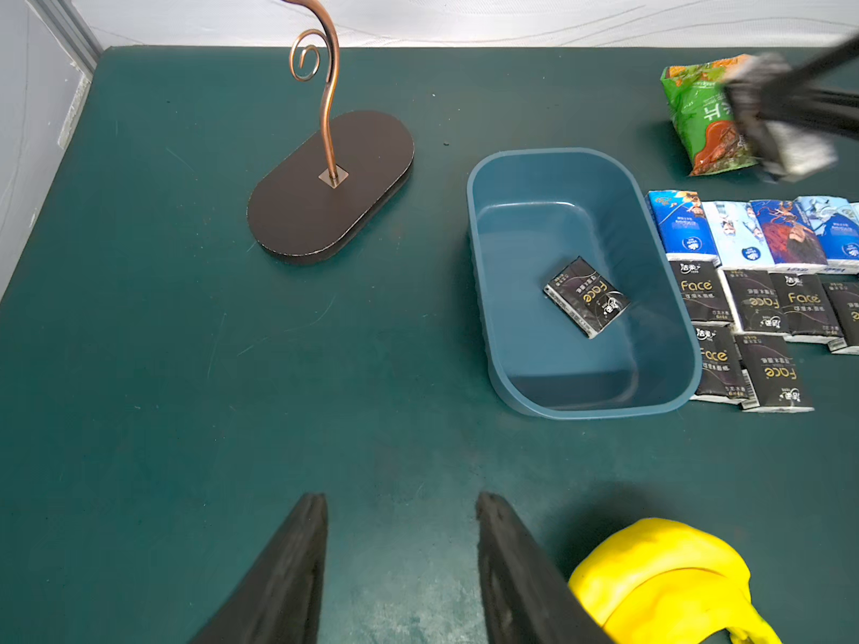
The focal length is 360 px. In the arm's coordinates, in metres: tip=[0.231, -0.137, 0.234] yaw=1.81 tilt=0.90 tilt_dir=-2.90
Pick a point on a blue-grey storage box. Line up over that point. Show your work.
Blue-grey storage box: at (557, 204)
Where the gripper would land: (403, 499)
Offset right in the picture ≈ 0.168 m
Offset up in the picture ≈ 0.273 m
Picture right, in the arm's axes = (cos(yaw), sin(yaw)) = (cos(1.81), sin(1.81)) = (-0.237, 0.972)
Picture up, in the arm's axes = (-sin(yaw), cos(yaw)) = (-0.972, -0.237)
Move = offset right * picture right + offset up * picture up = 0.168 * (-0.237, 0.972) + 0.273 * (-0.972, -0.237) = (-0.305, 0.099) m
Target = tip + move = (0.231, -0.137) + (-0.305, 0.099) = (-0.074, -0.038) m
Length of the move = sqrt((-0.305)^2 + 0.099^2) = 0.321 m
Lined up to begin with (within 0.02 m)? 0.321 >= 0.02, so no
